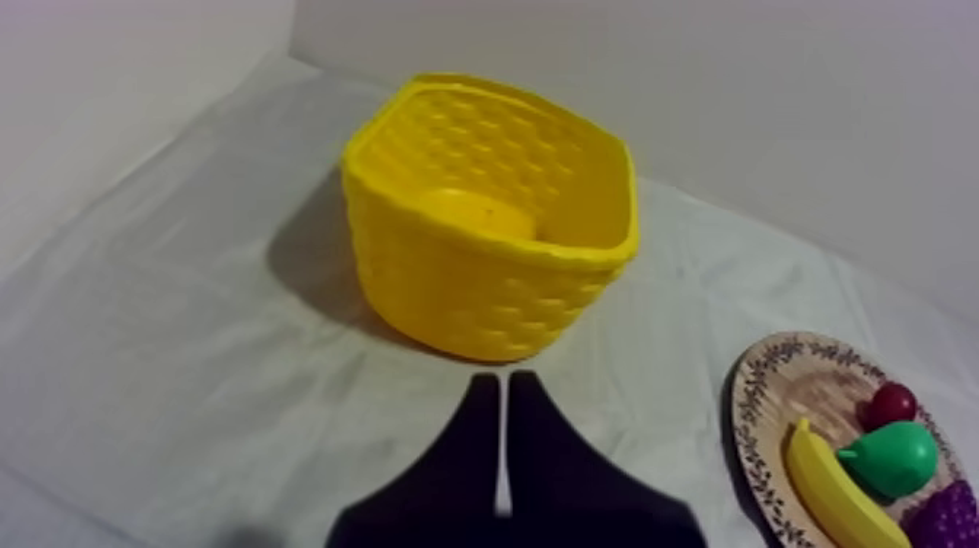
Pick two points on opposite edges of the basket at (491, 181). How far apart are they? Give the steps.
Physical size ≈ 17.6 cm
Edge pixels: (344, 152), (607, 283)
Size in the image = √((607 - 344)² + (283 - 152)²) = 294 px
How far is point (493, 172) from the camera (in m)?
0.523
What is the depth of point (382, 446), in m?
0.310
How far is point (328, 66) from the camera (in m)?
0.673
